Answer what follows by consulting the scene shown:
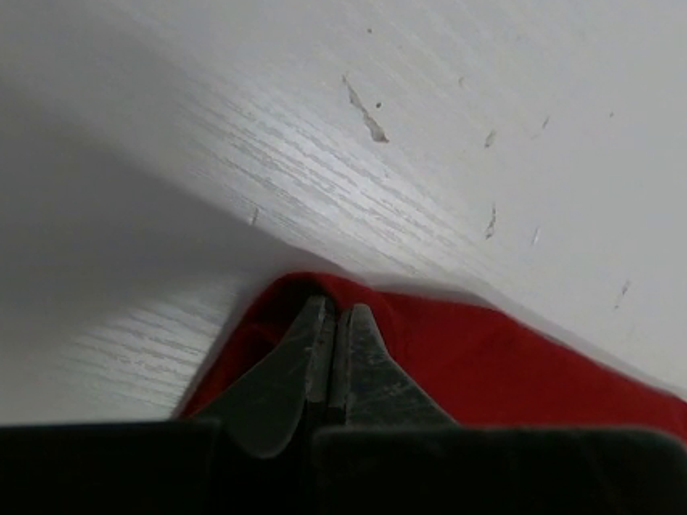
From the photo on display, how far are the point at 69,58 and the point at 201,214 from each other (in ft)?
0.137

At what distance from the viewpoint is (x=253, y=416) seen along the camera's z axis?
3.08 inches

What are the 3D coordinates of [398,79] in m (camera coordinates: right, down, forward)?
(0.013, -0.044, 0.153)

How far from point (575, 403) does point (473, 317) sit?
0.067 metres

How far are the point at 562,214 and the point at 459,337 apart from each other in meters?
0.051

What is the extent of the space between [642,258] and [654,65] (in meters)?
0.071

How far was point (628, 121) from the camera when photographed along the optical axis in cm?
19.5

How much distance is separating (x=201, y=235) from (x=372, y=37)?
0.061m

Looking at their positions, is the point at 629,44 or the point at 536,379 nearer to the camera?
the point at 629,44

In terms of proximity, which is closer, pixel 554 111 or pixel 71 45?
pixel 71 45

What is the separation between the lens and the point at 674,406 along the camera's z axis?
0.889 feet

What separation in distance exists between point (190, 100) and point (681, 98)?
162 millimetres

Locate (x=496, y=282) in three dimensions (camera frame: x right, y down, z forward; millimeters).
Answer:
(48, 8, 195)

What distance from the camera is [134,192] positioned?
0.442ft

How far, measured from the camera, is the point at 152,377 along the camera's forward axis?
0.154 meters

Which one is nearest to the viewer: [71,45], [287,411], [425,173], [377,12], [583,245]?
[287,411]

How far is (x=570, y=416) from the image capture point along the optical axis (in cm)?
22.9

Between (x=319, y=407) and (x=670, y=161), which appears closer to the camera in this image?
(x=319, y=407)

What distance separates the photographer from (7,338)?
0.135m

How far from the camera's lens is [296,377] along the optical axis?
93 millimetres

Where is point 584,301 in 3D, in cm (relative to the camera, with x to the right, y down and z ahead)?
(8.5, 1.6, 21.9)

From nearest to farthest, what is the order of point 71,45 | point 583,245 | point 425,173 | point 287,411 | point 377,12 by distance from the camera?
point 287,411
point 71,45
point 377,12
point 425,173
point 583,245

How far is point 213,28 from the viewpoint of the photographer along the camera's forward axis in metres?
0.129
